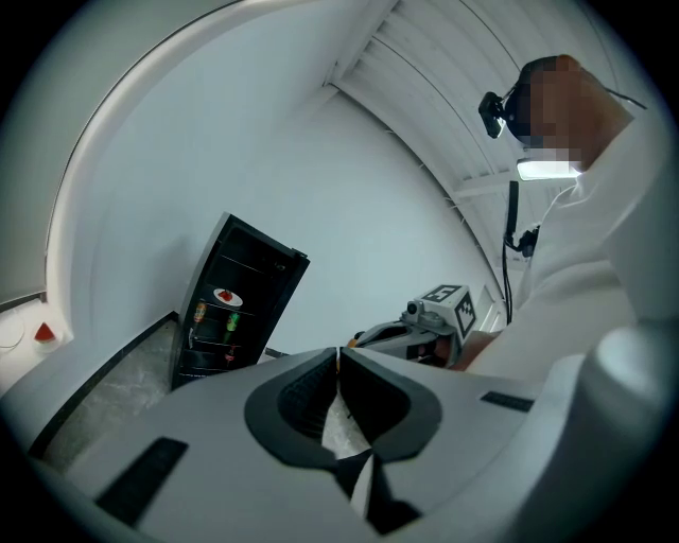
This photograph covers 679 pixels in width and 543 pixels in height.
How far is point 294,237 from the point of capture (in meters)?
1.244

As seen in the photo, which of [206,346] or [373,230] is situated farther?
[373,230]

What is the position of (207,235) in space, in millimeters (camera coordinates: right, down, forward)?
(-964, -258, 967)

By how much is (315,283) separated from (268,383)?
1.338 m

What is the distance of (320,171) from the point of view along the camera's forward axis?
1192 mm

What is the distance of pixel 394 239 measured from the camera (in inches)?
59.90

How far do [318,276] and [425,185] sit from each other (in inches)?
59.95

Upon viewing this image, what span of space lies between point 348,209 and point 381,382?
4.587 ft

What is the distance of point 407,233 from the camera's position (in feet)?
5.100

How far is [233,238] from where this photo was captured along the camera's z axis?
610mm

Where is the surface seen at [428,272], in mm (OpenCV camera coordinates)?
(1042, 11, 1734)

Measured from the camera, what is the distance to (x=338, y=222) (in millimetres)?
1333

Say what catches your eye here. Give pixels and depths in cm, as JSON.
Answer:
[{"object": "plate", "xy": [227, 298], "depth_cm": 67.9}]

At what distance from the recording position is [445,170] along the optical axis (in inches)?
54.22

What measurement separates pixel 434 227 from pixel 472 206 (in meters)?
0.665

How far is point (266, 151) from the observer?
1006 millimetres

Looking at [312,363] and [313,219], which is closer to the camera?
[312,363]

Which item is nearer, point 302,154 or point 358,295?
point 302,154
